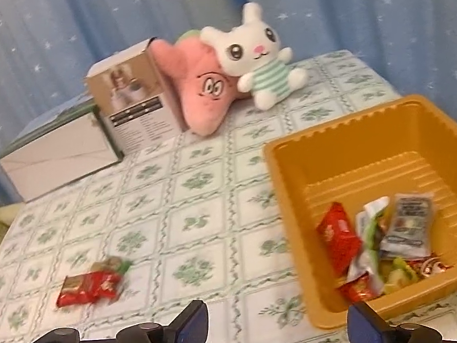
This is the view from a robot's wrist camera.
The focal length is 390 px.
Which way should the camera pan to push the red pack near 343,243 out of the frame as quickly as possible: left or right?
[1] right [2] left
Answer:
2
If I flick the red pack sideways toward whichever left-or-right border of the image is closest, does it go right or left?
[1] left [2] right
Answer:
2
If I flick the orange basket near 402,145 sideways toward whichever left-or-right border of the image is closest, does it go left or right?
[1] left [2] right
Answer:
2
